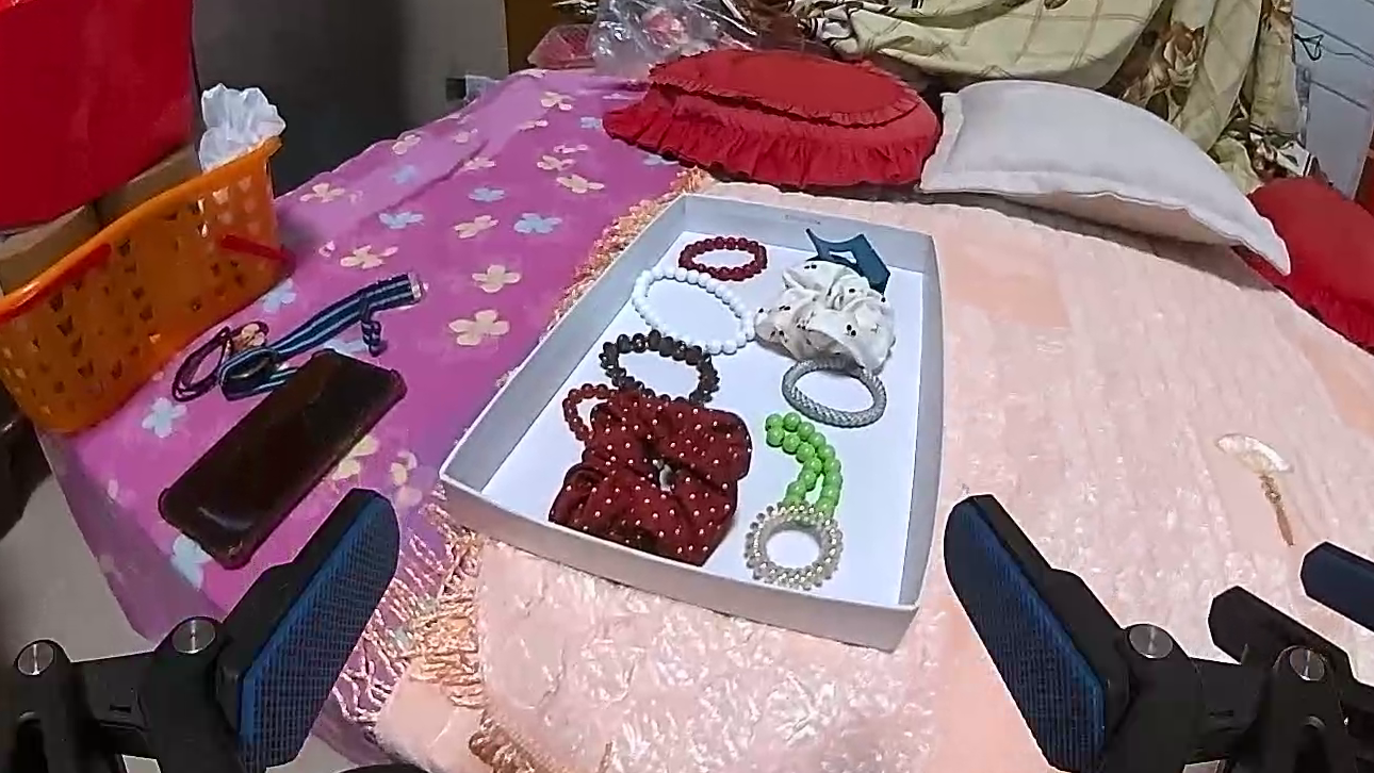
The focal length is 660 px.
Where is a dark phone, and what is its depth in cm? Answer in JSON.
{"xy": [287, 454], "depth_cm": 31.1}
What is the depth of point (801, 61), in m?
0.71
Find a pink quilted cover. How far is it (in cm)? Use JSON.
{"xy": [1107, 395], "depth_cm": 36.2}
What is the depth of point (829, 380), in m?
0.37
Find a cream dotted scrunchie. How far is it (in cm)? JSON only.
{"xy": [830, 315], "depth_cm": 35.9}
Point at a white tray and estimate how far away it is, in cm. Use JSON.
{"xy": [926, 395], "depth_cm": 35.1}
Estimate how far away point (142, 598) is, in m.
0.24
